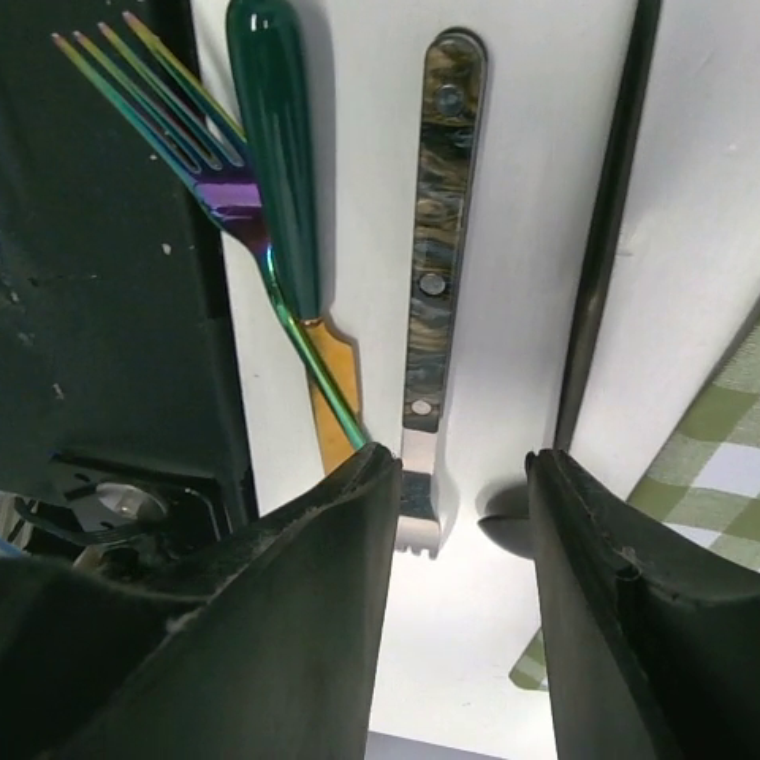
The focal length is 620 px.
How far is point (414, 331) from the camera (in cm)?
17.0
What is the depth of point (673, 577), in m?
0.07
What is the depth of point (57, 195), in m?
0.17
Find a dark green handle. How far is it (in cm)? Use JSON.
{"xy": [263, 27], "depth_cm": 11.6}
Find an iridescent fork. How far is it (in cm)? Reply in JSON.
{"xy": [208, 162], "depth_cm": 14.8}
